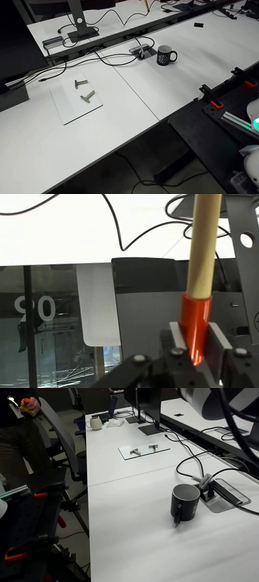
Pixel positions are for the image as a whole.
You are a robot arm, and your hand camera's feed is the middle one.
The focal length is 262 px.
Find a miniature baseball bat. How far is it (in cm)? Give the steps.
Pixel: (205, 235)
Endpoints: (188, 271), (213, 274)
Apparent size = √((213 − 188)² + (274 − 271)²) = 25 px
True size ≈ 1.4 cm
Distance = focal length × true size / apparent size = 262 × 1.4 / 25 = 14.7 cm
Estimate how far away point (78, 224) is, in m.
0.727
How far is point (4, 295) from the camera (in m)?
4.527
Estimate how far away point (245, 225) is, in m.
0.618
